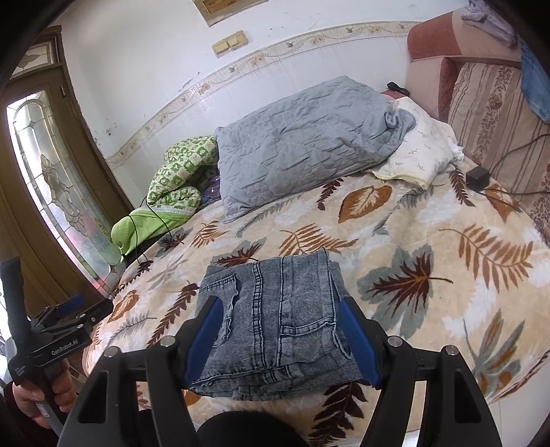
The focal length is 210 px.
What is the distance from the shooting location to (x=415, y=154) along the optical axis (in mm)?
404

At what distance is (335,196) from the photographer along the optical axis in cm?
52.3

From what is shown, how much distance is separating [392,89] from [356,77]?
177mm

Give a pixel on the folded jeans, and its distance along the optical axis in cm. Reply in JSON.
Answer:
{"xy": [286, 285], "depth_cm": 29.0}

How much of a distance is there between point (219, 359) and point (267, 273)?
0.144 meters

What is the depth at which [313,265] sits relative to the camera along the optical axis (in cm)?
30.2

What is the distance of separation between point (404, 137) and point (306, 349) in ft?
1.800

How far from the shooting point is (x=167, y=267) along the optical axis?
599 millimetres

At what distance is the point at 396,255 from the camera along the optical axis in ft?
0.956

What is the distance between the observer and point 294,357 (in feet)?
0.652

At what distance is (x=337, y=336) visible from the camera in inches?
7.90

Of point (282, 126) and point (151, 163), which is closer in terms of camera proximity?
point (282, 126)

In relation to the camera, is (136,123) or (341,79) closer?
(341,79)

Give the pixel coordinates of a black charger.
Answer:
[476,178]

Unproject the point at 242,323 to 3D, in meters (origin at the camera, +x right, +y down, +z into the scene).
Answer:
(-0.046, 0.104, 0.256)

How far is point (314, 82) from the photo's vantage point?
761mm

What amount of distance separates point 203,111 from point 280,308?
3.468 ft

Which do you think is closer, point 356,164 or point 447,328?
point 447,328

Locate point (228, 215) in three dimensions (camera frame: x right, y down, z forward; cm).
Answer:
(-17.0, -9.3, 69.8)

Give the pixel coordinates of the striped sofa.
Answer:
[499, 113]
